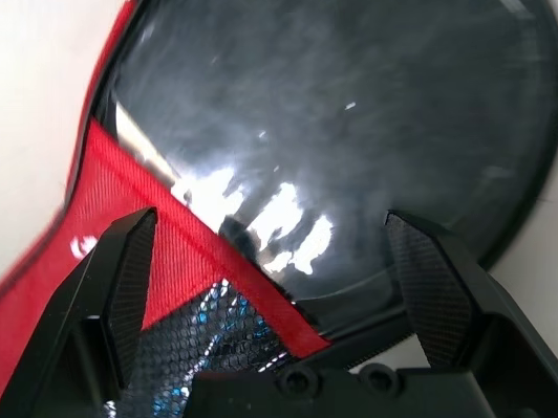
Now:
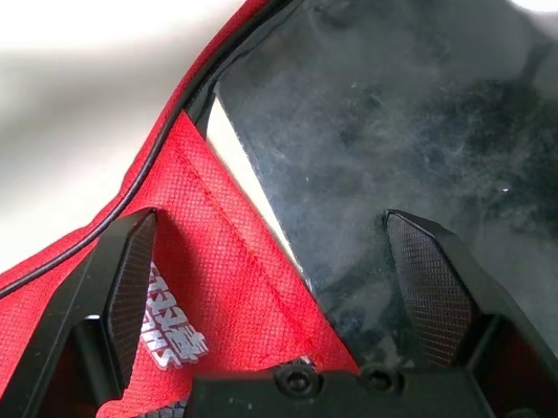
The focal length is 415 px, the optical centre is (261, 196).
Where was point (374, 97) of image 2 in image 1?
[263, 73]
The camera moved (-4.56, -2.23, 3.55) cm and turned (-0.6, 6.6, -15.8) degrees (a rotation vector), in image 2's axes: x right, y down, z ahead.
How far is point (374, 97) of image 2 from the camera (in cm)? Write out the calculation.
In image 1: (263, 73)
Lens distortion: small
With the camera's turn undone = (263, 73) rotated by (0.6, -6.6, 15.8) degrees = (250, 67)
Disparity in x = 250 − 374 = -124 px
Pixels from centre = 250 − 261 = -11 px
Depth = (focal length × move right − pixels from centre × move ahead) / disparity = (415 × (-4.56) − (-11) × 3.55) / (-124) = (-1892.4 − (-39.05)) / (-124) = -1853.35 / (-124) = 14.9 cm
